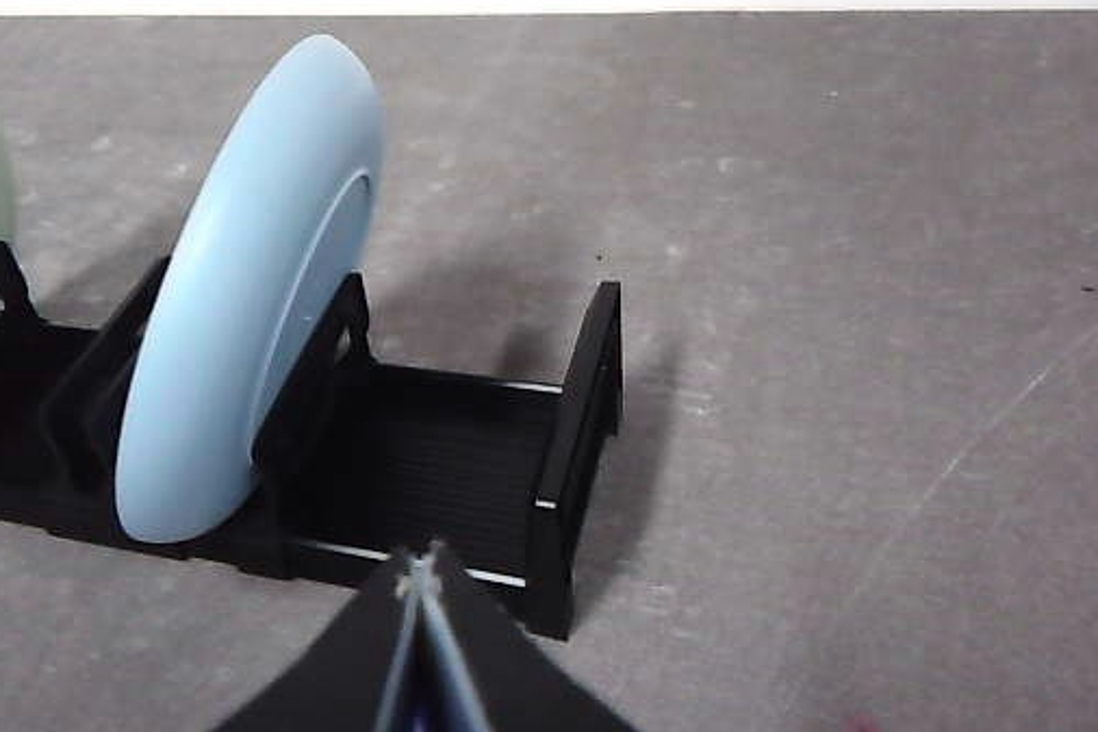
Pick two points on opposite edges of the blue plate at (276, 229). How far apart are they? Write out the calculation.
True size: about 18.1 cm
Edges: (135, 538), (356, 59)
Size in pixels = sqrt((356 - 135)^2 + (538 - 59)^2) = 528 px
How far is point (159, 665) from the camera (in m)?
0.383
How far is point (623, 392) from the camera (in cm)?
45.1
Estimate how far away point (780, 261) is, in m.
0.499
